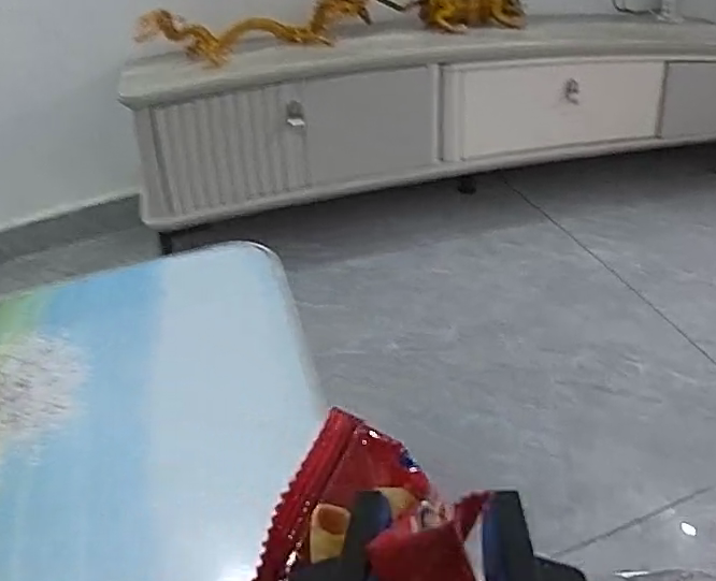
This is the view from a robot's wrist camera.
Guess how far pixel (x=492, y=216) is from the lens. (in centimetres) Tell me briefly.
The picture puts pixel (x=492, y=216) at a depth of 150 centimetres.
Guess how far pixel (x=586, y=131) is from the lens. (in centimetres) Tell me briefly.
The picture puts pixel (x=586, y=131) at a depth of 149 centimetres.
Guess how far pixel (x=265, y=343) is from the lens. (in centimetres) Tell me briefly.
The picture puts pixel (x=265, y=343) at a depth of 39 centimetres.
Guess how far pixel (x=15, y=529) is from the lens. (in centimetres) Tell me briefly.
The picture puts pixel (x=15, y=529) at a depth of 28 centimetres.
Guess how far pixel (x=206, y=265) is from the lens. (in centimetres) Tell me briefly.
The picture puts pixel (x=206, y=265) at a depth of 47 centimetres.
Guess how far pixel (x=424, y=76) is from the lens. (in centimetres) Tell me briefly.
The picture puts pixel (x=424, y=76) at a depth of 131 centimetres.
